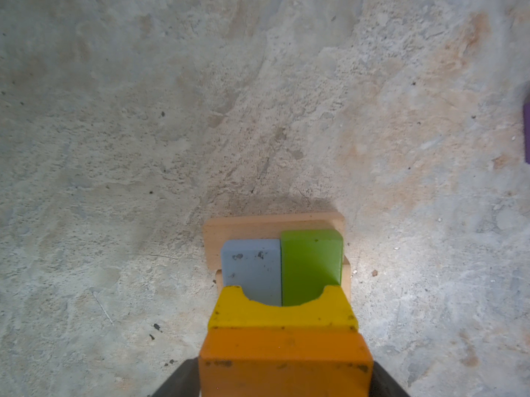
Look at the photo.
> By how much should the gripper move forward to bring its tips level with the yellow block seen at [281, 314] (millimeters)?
approx. 13 mm
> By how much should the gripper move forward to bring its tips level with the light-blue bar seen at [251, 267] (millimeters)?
approx. 38 mm
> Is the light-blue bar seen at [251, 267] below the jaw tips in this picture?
no
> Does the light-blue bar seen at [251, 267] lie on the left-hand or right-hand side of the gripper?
left
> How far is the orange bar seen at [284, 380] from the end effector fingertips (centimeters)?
approx. 1.3 cm
